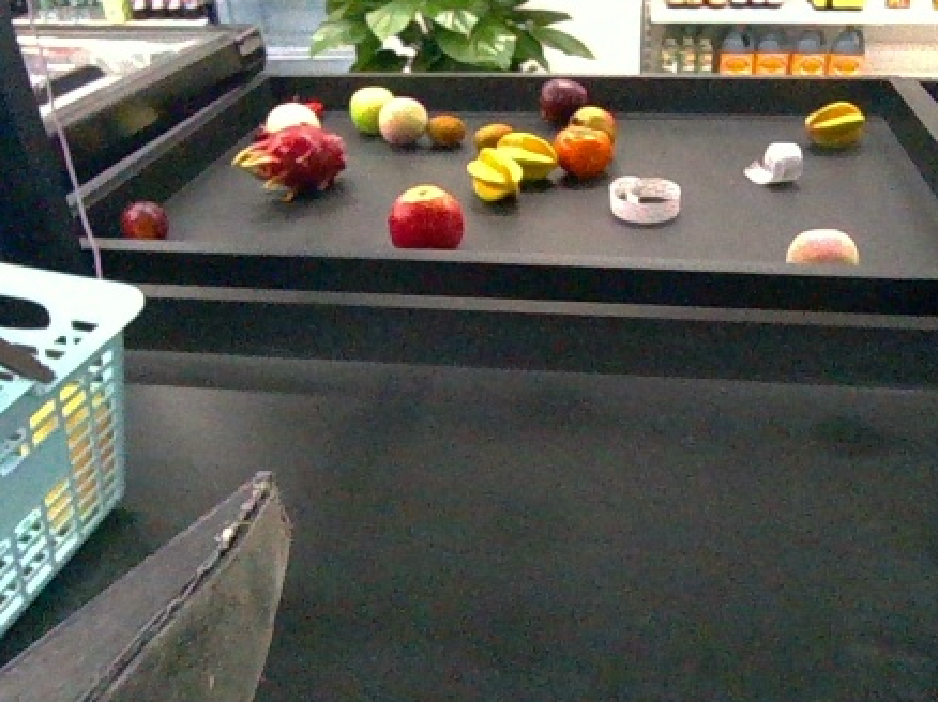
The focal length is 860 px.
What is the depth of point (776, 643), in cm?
57.8
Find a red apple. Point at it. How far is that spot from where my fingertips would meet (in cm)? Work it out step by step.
Where the fingertips would meet: at (614, 495), depth ≈ 10.0 cm
Red apple: at (425, 217), depth ≈ 102.6 cm
Forward = object depth − fingertip depth = 102.6 − 10.0 = 92.6 cm
Right of the fingertips ≈ -15.5 cm
Down from the fingertips ≈ -12.6 cm
Total distance = √(forward² + right² + down²) = √(92.6² + (-15.5)² + (-12.6)²) = 94.7 cm
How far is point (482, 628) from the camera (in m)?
0.594
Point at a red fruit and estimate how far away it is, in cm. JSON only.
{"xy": [300, 159], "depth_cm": 119.5}
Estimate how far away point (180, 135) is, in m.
1.304
